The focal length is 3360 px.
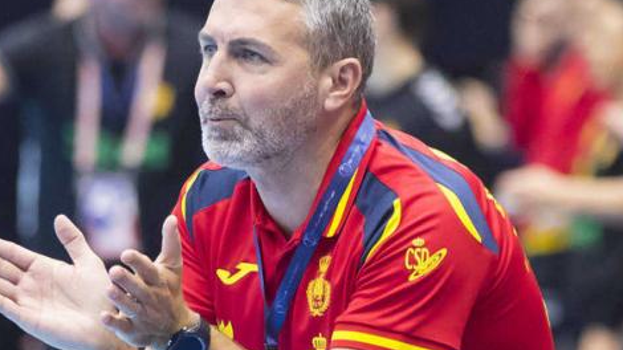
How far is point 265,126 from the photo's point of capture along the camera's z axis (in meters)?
6.05

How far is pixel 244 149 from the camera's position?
19.8ft

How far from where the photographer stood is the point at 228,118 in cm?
604

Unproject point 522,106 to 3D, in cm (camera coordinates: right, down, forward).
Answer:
(101, -32, 1598)

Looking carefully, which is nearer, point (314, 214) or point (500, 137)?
point (314, 214)

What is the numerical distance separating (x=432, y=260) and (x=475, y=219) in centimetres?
17

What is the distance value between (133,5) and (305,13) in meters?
4.65

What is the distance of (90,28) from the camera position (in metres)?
10.8

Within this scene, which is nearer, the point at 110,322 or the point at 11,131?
the point at 110,322

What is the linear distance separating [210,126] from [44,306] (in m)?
0.47

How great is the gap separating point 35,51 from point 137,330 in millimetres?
5393

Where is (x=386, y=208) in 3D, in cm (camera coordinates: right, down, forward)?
(13, 6, 592)

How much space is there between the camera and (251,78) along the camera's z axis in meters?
6.02

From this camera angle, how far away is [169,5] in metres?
16.6

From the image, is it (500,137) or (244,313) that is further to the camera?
(500,137)

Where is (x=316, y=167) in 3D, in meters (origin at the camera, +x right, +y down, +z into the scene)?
(0.01, -0.01, 6.24)

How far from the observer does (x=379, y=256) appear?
5870mm

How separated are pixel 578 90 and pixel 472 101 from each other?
8.44 feet

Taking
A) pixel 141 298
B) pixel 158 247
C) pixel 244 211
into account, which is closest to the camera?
pixel 141 298

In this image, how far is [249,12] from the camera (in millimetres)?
6025

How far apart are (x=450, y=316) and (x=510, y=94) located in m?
10.6

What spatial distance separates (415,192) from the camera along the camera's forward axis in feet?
19.4

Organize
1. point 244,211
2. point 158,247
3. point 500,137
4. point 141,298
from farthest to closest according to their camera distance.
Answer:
point 500,137 → point 158,247 → point 244,211 → point 141,298
